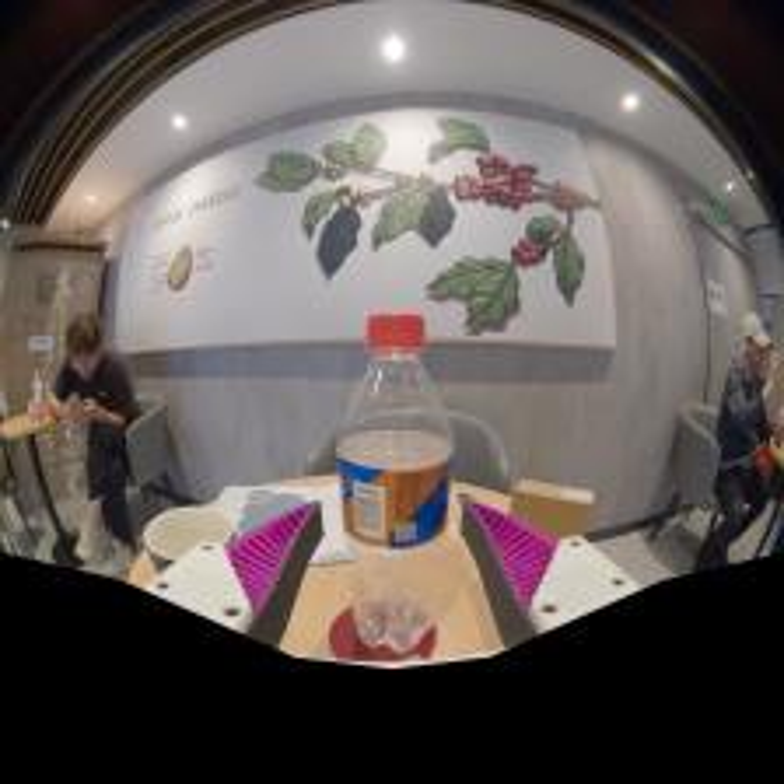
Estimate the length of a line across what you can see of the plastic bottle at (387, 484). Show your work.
Real span ≈ 5.1 cm
Endpoints: (341, 484), (446, 484)
Apparent span = 446 − 341 = 105 px
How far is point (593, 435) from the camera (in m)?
1.185
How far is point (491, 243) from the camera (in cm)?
108.5
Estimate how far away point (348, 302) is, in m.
1.206
